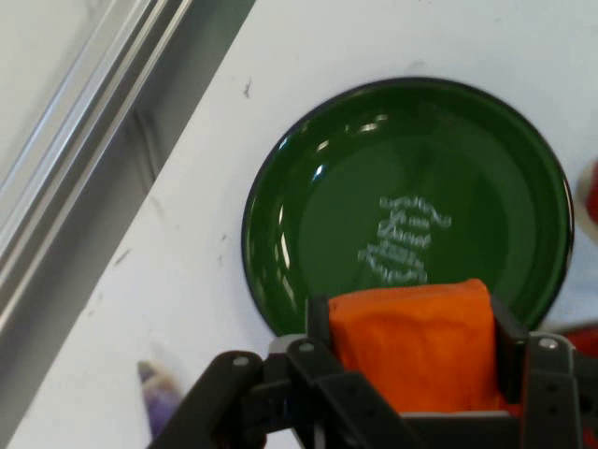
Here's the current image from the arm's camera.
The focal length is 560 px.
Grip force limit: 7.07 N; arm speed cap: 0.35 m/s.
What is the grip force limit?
7.07 N
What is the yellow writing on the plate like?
The writing is white, not yellow.
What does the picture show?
A black gripper holds an orange object over a shiny plate with writing on it, on a white surface beside a metallic edge.
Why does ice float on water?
Ice floats because it is less dense than liquid water.
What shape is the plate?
The plate is round.
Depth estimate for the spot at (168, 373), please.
45.3 centimetres
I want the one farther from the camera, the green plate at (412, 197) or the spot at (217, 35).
the spot at (217, 35)
